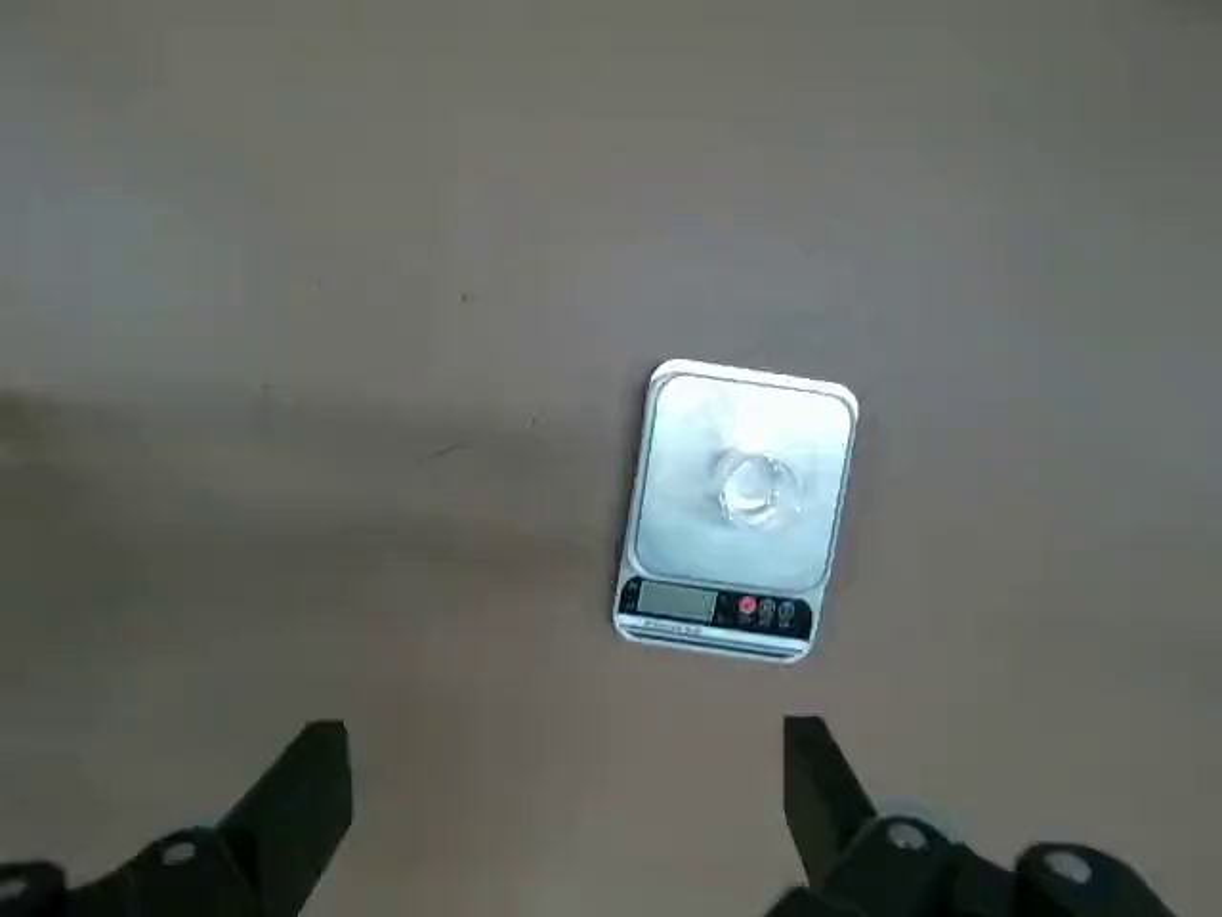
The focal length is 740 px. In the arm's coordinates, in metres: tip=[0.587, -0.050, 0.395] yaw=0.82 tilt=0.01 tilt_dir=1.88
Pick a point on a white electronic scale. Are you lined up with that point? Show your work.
White electronic scale: at (743, 505)
Where the gripper would land: (600, 482)
Error right in the picture ≈ 0.097 m
Error up in the picture ≈ -0.012 m
Picture right, in the arm's axes = (cos(yaw), sin(yaw)) = (cos(0.82), sin(0.82)) = (0.682, 0.731)
Picture up, in the arm's axes = (-sin(yaw), cos(yaw)) = (-0.731, 0.682)
Move = error right × picture right + error up × picture up = 0.097 × (0.682, 0.731) + (-0.012) × (-0.731, 0.682) = (0.075, 0.063) m
Target = tip + move = (0.587, -0.050) + (0.075, 0.063) = (0.662, 0.013) m
Distance to move = √(0.075² + 0.063²) = 0.098 m
Lined up (within 0.02 m)? 0.098 ≥ 0.02, so no
